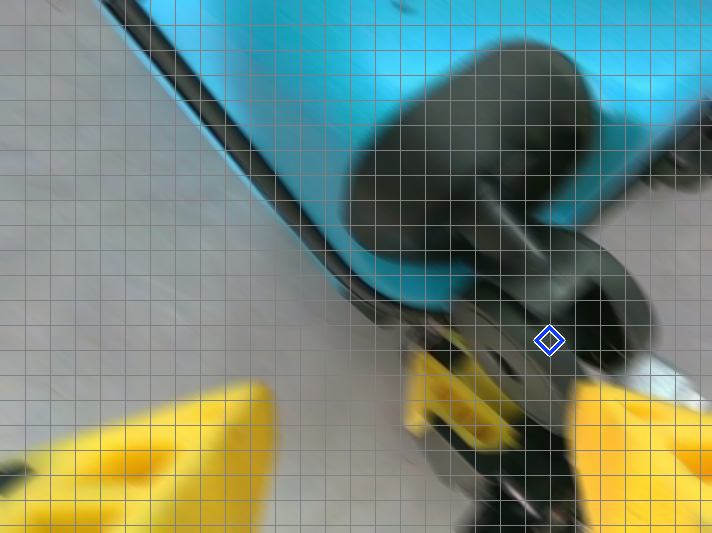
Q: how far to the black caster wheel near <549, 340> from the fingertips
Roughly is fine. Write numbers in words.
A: three inches
